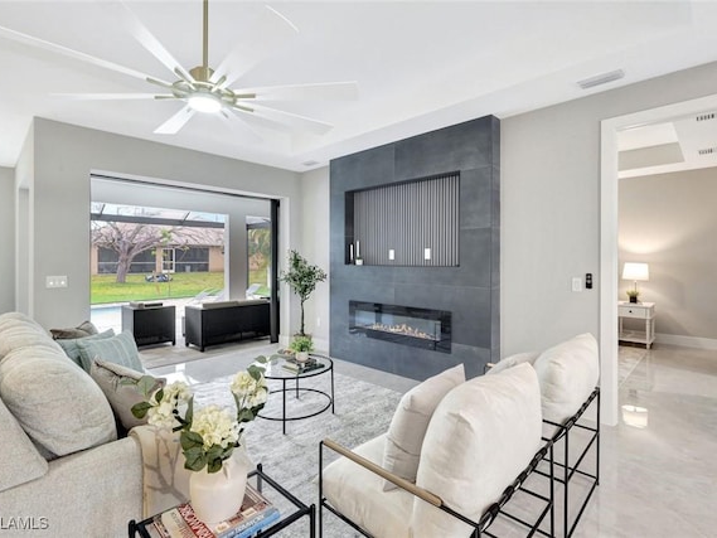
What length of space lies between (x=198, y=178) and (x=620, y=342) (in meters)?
6.98

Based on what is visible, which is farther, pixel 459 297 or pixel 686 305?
pixel 686 305

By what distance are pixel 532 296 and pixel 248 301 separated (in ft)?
14.8

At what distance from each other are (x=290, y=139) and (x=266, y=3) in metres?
2.77

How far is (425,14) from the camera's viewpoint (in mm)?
2602

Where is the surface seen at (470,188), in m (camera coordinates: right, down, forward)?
(1.18, -0.85, 3.88)

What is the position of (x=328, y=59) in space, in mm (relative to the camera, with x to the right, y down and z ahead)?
(-257, -1787, 3180)

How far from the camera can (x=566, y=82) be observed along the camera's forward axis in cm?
298

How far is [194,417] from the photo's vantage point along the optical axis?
1.24 metres

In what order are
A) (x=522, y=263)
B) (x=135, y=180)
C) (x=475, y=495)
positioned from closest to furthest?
(x=475, y=495)
(x=522, y=263)
(x=135, y=180)

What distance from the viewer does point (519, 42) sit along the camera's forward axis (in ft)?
9.79

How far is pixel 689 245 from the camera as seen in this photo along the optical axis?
18.9ft

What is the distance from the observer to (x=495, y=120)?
148 inches

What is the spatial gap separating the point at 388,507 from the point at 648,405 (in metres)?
3.43

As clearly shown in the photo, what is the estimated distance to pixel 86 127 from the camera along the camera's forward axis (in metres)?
4.09

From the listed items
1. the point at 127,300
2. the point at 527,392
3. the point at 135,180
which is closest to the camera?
the point at 527,392

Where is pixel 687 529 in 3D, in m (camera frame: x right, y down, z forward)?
(1.71, 1.36, 1.91)

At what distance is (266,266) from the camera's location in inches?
285

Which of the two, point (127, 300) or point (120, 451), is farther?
point (127, 300)

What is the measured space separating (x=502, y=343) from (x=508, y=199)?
58.6 inches

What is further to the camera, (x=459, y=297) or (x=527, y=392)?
(x=459, y=297)

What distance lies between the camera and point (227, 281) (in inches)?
324

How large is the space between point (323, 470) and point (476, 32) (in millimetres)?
3151
